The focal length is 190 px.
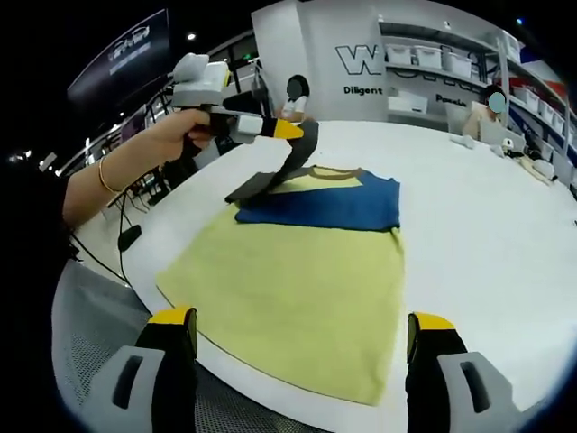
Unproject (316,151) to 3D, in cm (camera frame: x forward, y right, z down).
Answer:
(59.0, 6.0, -24.6)

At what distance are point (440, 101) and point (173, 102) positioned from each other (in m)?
2.85

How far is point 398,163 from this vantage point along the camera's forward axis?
44.8cm

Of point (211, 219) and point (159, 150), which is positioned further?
point (211, 219)

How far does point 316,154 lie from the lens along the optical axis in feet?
1.85

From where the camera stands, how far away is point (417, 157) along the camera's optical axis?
476 mm

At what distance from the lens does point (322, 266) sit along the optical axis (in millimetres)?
246

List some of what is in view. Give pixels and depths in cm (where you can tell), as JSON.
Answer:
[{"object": "garment", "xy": [306, 271], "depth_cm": 24.4}, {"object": "dark sleeve", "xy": [293, 166]}, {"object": "white tabletop", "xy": [487, 234]}]

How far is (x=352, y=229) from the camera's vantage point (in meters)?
0.29

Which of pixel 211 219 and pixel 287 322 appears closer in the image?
pixel 287 322

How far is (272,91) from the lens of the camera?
210.9 centimetres

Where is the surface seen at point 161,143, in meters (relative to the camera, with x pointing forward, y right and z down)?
(0.162, -0.157, -0.094)

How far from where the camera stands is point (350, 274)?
22.9 cm

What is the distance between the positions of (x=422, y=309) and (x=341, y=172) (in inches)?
13.67

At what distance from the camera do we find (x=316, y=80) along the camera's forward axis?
208.0cm

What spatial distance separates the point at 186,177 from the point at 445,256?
2773 millimetres

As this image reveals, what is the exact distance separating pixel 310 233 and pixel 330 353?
0.18 meters

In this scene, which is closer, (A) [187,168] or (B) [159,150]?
(B) [159,150]
